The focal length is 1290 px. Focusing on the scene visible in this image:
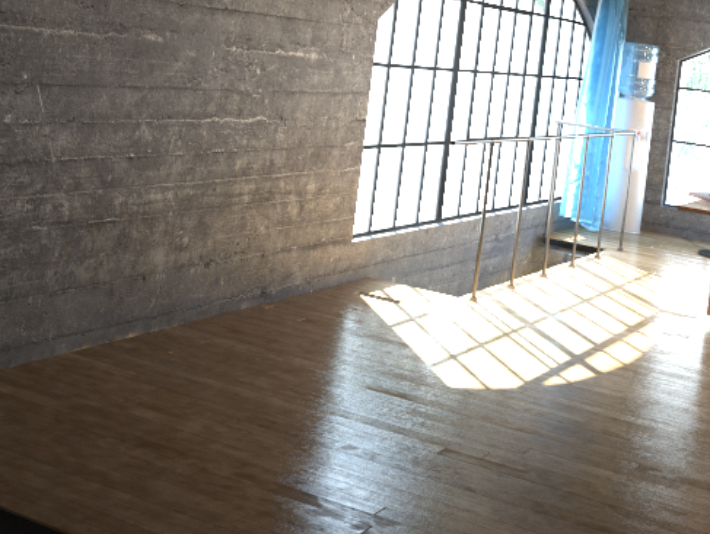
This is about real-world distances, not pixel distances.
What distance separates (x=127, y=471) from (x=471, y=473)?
1.08 metres

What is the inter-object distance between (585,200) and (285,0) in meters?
4.41

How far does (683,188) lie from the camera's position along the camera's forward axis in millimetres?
25548

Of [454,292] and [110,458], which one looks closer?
[110,458]

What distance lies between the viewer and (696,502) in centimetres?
420

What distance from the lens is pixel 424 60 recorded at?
32014mm

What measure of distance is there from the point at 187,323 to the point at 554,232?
15.6ft

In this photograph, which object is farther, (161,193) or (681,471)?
(161,193)

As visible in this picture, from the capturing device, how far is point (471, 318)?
6.38 metres

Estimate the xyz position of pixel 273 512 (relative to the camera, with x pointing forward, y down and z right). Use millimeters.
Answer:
(3625, 646, -223)

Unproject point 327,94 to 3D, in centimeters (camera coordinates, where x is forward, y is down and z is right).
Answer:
(626, -84, -13)

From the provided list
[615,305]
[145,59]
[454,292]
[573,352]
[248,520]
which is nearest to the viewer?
[248,520]

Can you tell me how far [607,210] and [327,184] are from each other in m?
4.38

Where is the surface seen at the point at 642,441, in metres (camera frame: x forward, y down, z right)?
(4.76, 0.59, 1.00)

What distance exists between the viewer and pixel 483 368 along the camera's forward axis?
17.9 feet

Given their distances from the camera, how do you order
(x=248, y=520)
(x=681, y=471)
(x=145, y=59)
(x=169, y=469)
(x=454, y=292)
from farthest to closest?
1. (x=454, y=292)
2. (x=145, y=59)
3. (x=681, y=471)
4. (x=169, y=469)
5. (x=248, y=520)

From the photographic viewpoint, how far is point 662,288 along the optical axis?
795 cm

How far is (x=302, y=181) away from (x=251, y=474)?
253 centimetres

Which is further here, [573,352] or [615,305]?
[615,305]

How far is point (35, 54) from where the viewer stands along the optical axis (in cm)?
434

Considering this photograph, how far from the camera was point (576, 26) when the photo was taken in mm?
27786

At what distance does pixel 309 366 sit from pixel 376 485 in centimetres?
123

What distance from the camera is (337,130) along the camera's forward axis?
6.43 m
